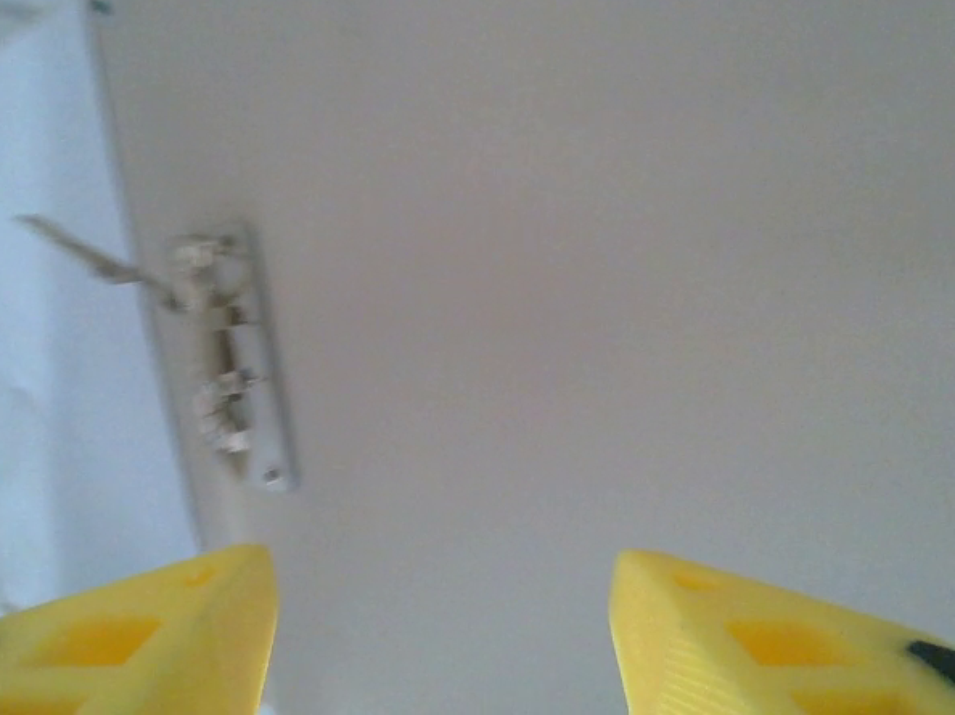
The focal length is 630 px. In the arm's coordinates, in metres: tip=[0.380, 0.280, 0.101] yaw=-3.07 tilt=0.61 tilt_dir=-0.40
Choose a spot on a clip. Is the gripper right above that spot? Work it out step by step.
Clip: pixel (224, 362)
Spot straight below the gripper: (621, 427)
Error right in the picture ≈ -0.147 m
Error up in the picture ≈ 0.002 m
Picture right, in the arm's axes = (cos(yaw), sin(yaw)) = (cos(-3.07), sin(-3.07)) = (-0.997, -0.072)
Picture up, in the arm's axes = (-sin(yaw), cos(yaw)) = (0.072, -0.997)
Move = error right × picture right + error up × picture up = -0.147 × (-0.997, -0.072) + 0.002 × (0.072, -0.997) = (0.147, 0.009) m
New position = tip + move = (0.380, 0.280) + (0.147, 0.009) = (0.527, 0.289) m
Length of the move = √(0.147² + 0.009²) = 0.147 m
Lined up (within 0.02 m)? 0.147 ≥ 0.02, so no
